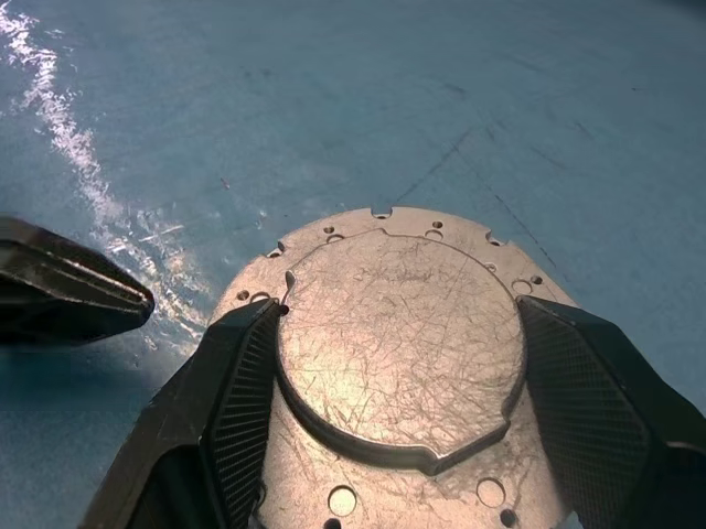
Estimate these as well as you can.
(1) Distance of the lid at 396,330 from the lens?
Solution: 9.7 cm
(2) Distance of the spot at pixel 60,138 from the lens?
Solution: 23.5 cm
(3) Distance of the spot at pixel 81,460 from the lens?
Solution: 13.2 cm
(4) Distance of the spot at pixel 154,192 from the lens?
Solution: 21.1 cm
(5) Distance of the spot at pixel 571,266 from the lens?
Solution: 19.0 cm
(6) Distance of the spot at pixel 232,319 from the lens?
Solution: 9.0 cm
